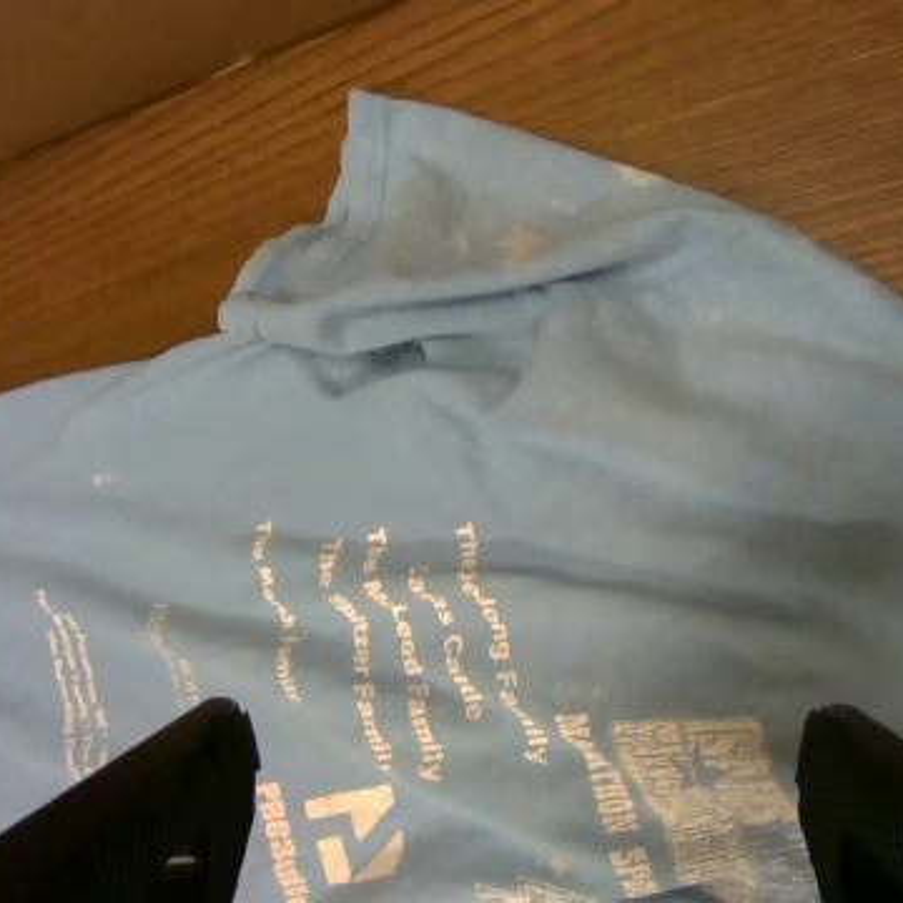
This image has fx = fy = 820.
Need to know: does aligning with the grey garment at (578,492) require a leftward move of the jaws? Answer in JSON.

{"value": false}

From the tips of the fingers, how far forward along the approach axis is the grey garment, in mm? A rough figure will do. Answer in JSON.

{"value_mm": 201}

